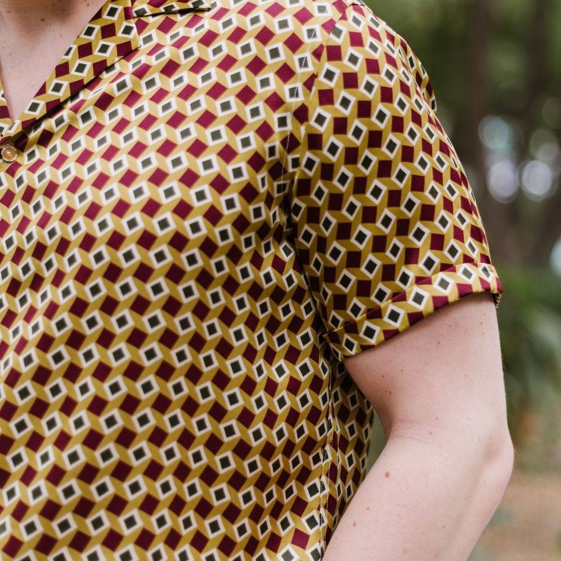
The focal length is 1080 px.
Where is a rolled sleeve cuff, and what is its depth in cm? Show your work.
Location: (413, 306)
Endpoints: (329, 345), (494, 267)
Size in the image = sqrt((494 - 329)**2 + (345 - 267)**2) = 183 px
Actual size ~ 16.5 cm
Depth = focal length * actual size / size in the image = 1080 * 16.5 / 183 = 97.4 cm
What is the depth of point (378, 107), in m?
0.968
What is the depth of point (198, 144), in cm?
97.1
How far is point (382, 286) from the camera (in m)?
0.987
